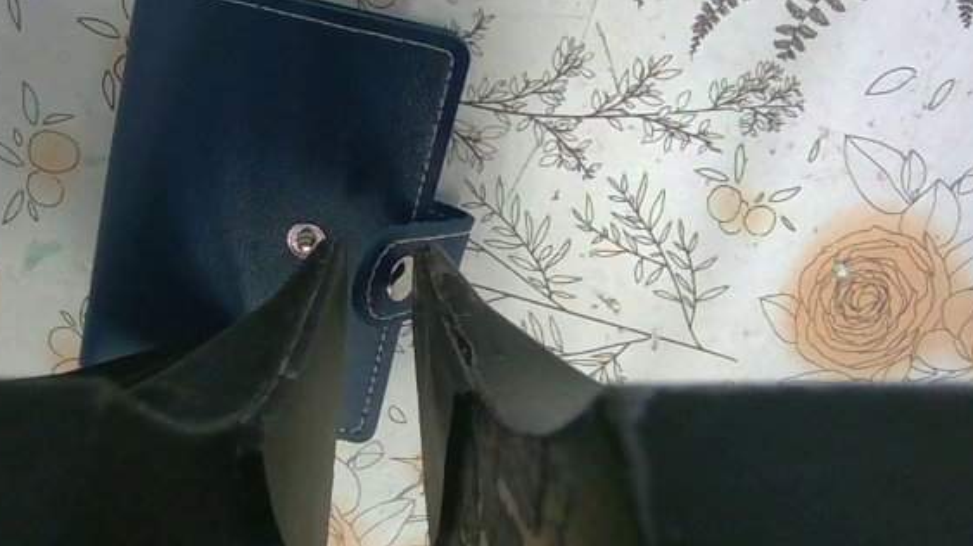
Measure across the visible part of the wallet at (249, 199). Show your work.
True size: about 8.3 cm
Opposite edges: (109, 167), (463, 250)
Apparent size = sqrt((463 - 109)^2 + (250 - 167)^2) = 364 px
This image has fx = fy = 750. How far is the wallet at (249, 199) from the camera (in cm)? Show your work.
Distance from the camera = focal length * true size / apparent size = 750 * 8.3 / 364 = 17.1 cm
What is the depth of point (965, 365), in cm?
19.7
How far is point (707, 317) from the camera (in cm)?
19.4
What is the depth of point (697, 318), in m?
0.195
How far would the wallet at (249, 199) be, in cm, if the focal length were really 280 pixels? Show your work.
Distance from the camera = focal length * true size / apparent size = 280 * 8.3 / 364 = 6.4 cm
